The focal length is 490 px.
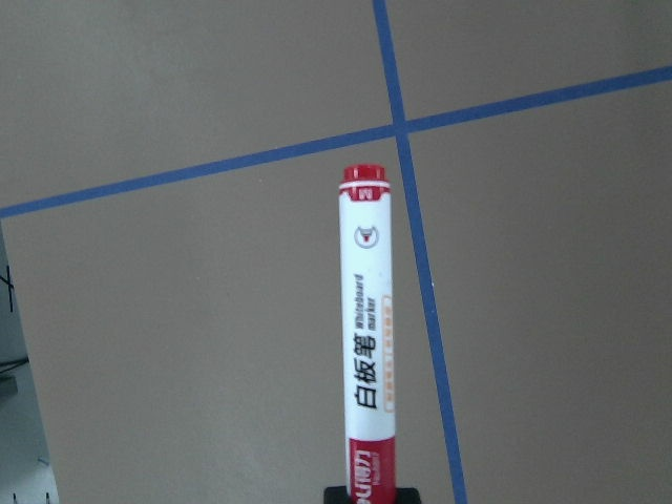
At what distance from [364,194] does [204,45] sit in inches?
13.87

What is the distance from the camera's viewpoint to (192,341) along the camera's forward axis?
44.2 cm

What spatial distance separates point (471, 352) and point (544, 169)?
0.153 metres

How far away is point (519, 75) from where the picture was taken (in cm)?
36.4

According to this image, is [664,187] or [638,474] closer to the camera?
[664,187]

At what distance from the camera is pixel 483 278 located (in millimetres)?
386

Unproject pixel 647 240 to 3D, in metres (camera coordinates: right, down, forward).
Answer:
(0.230, -0.010, 0.359)

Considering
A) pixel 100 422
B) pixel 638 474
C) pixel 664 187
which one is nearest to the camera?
pixel 664 187

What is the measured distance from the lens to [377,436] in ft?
0.408

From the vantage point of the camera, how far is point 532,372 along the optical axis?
0.385 m

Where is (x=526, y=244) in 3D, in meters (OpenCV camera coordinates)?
(0.147, -0.008, 0.376)

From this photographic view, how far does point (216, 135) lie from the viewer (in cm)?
41.8

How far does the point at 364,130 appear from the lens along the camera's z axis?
392 millimetres

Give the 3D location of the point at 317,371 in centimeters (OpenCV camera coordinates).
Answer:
(-1.6, 10.1, 42.2)

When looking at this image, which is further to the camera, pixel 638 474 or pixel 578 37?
pixel 638 474

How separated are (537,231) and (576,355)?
10.1cm

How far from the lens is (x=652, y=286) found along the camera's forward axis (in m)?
0.361

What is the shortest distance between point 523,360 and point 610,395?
6.9cm

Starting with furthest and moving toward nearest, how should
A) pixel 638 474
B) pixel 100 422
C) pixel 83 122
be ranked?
pixel 100 422
pixel 83 122
pixel 638 474

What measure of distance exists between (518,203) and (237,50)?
25.9 centimetres

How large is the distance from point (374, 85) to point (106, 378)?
36.3 cm

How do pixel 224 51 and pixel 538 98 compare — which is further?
pixel 224 51

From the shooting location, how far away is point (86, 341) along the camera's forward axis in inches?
18.29
